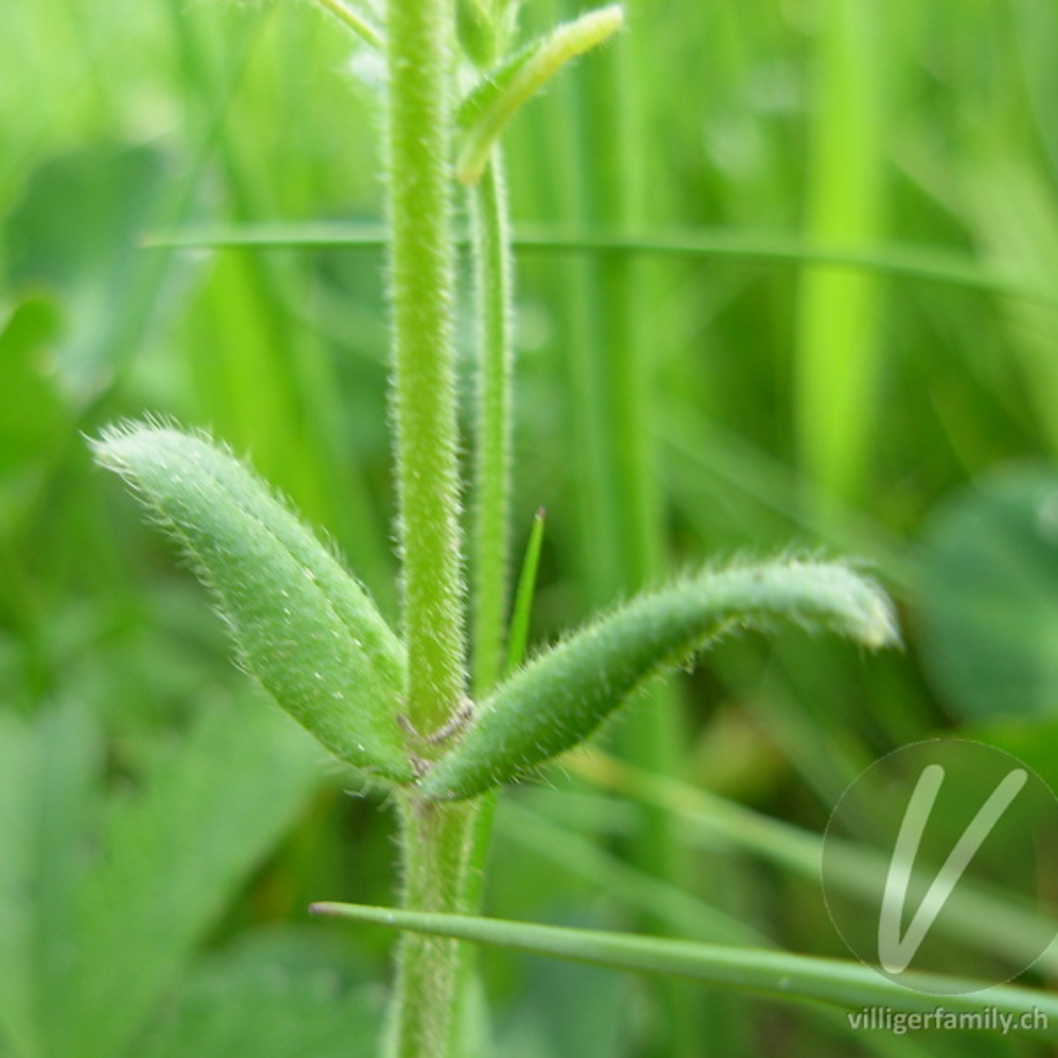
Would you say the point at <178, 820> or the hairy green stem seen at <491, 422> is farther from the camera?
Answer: point at <178, 820>
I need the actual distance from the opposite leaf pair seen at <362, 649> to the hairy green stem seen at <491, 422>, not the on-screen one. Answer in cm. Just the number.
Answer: 1.0
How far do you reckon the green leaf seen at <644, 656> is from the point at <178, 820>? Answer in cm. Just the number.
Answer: 4.7
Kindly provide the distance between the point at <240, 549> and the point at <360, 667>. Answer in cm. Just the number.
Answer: 0.6
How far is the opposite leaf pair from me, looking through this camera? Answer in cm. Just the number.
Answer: 6.6
